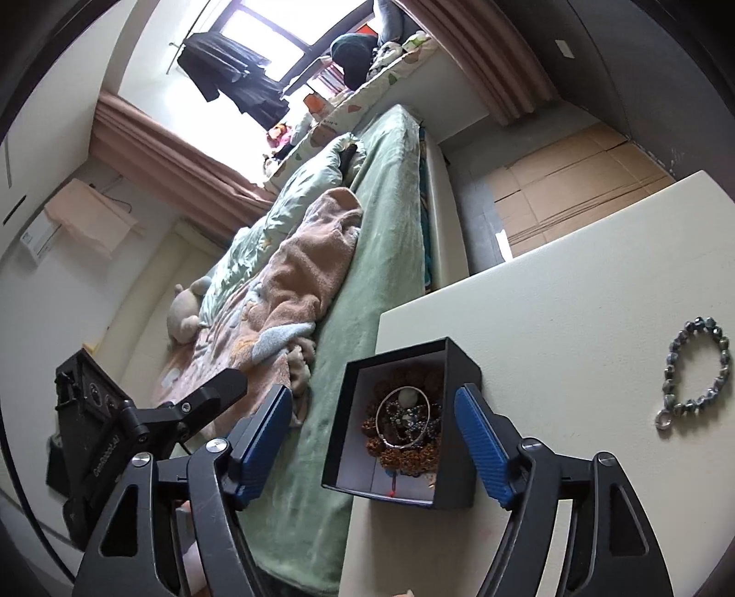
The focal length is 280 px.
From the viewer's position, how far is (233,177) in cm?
166.7

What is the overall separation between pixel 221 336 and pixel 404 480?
57.9 centimetres

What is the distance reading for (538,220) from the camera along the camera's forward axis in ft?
2.552

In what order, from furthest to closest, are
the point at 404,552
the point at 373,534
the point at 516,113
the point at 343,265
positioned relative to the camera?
the point at 516,113 → the point at 343,265 → the point at 373,534 → the point at 404,552

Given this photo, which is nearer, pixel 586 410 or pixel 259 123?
pixel 586 410

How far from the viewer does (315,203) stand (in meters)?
0.654

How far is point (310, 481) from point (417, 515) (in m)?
0.149

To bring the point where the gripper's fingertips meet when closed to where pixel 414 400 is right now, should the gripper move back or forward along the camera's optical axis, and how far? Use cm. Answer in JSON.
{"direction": "forward", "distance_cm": 8.5}

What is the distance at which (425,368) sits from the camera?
0.710 ft

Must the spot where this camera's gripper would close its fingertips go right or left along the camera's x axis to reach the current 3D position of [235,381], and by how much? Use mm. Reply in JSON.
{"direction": "left", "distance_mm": 74}

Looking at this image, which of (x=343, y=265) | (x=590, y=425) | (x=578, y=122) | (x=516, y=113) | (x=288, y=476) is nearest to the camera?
(x=590, y=425)

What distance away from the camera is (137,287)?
1.626m

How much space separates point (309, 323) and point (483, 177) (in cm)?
111.0

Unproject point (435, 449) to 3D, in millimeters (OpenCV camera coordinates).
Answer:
(45, 96, 184)

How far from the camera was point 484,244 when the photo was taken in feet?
3.000

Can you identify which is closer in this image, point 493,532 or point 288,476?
point 493,532

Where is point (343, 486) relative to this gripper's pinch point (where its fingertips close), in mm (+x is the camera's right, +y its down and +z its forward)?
(-24, 101, 70)

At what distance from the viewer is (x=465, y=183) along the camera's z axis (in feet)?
3.889

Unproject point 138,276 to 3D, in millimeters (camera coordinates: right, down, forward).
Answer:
(-1826, -311, 1642)

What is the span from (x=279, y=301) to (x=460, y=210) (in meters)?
0.934

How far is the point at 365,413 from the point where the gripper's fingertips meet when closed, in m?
0.119

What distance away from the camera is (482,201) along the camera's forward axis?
3.383 feet

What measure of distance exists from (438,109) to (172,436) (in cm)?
170.6

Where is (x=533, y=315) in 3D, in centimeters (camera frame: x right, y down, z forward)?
(13.3, -0.1, 20.7)

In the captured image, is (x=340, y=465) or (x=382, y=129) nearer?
(x=340, y=465)

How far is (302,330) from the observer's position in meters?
0.419

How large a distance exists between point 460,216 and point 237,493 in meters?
1.195
